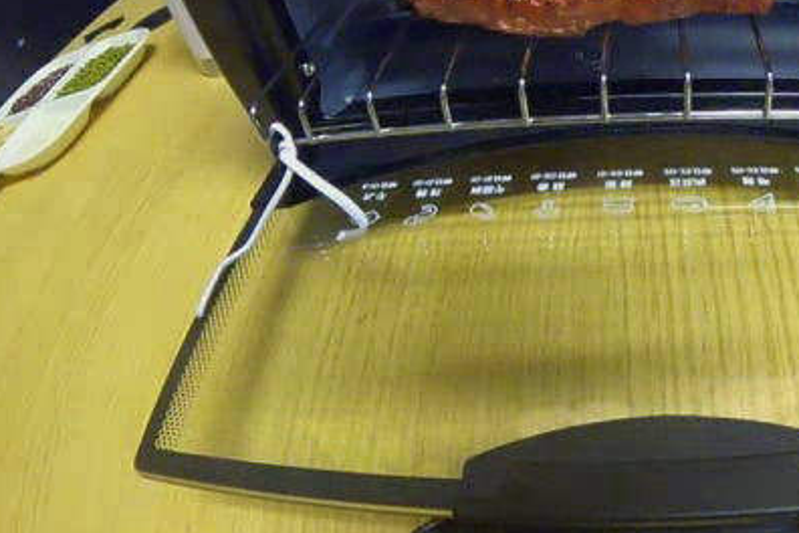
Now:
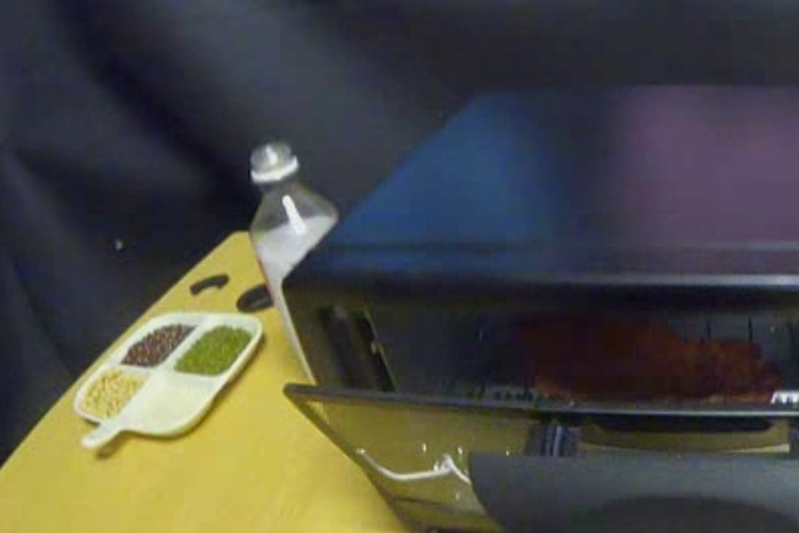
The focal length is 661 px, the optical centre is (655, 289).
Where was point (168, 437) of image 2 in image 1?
[38, 167]
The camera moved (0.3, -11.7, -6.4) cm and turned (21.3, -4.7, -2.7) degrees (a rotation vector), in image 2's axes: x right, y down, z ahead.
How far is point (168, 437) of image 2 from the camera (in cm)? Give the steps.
In image 1: (38, 167)
Lens distortion: too large to triangulate
Depth by eye ≈ 37.6 cm
